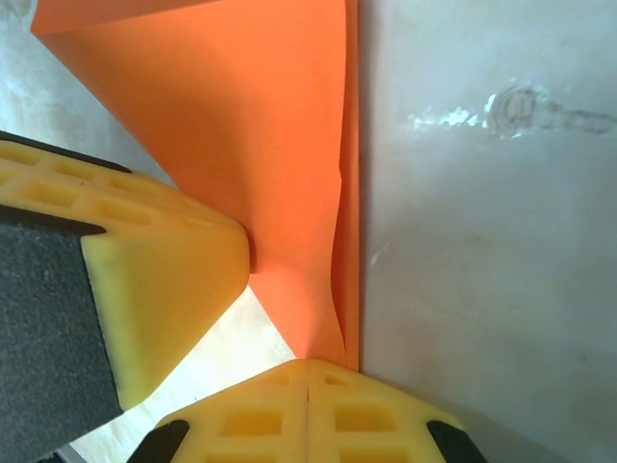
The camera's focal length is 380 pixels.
### Check which of the spot at (575, 191) and the spot at (193, 34) is farther from the camera.
The spot at (193, 34) is the farther one.

### Check which of the spot at (590, 441) and the spot at (234, 273) is farther from the camera.
The spot at (234, 273) is the farther one.

### How far does the camera sit from the spot at (406, 365)? In m, please.
0.075 m from the camera.

### Distance of the spot at (336, 228) from the lens? In m, please.
The depth is 0.074 m.

